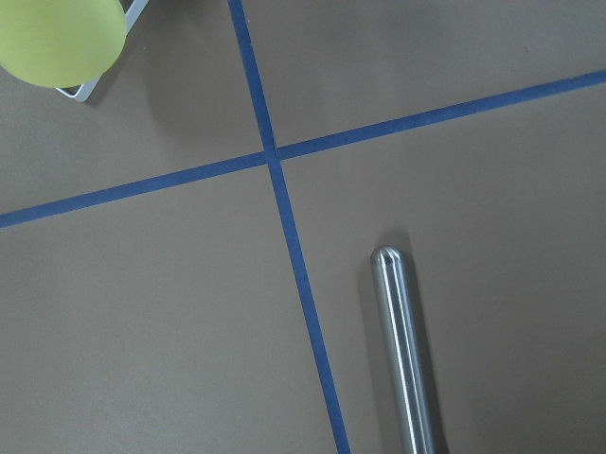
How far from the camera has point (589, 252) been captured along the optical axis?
33.8 centimetres

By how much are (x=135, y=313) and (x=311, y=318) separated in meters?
0.136

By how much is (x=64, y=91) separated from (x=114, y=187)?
0.076 metres

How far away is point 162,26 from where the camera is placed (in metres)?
0.326

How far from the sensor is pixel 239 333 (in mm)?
340

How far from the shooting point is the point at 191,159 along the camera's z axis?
332 millimetres

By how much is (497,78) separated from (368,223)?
5.70 inches

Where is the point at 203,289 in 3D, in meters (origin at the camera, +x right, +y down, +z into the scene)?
(-0.077, 0.046, 0.338)

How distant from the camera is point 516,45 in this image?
0.328m

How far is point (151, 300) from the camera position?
33.8 centimetres

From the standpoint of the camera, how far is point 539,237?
33.7 cm

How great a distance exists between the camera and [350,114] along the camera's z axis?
331mm

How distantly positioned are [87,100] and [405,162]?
24.3cm

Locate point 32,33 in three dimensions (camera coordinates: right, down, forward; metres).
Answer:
(-0.127, -0.092, 0.205)

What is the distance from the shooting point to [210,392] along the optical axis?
0.343m

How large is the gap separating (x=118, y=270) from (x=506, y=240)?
297 mm

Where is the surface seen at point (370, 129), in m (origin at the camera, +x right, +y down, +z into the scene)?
(0.051, -0.076, 0.331)

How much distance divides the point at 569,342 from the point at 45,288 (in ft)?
1.336
